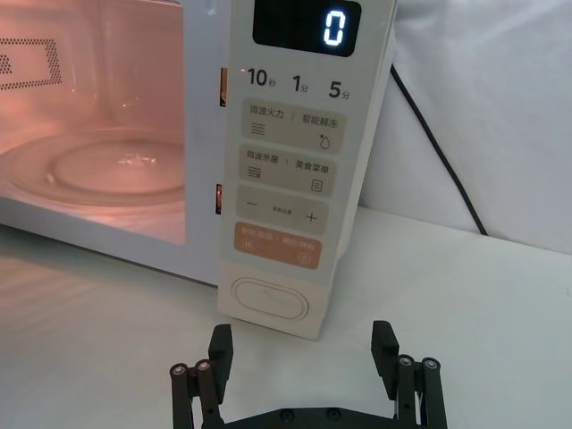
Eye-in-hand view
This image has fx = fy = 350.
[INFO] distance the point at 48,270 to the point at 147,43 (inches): 13.9
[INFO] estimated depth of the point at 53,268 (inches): 12.6
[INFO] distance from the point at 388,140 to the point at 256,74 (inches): 13.1
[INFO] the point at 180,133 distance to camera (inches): 21.2
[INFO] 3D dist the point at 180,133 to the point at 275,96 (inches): 15.2
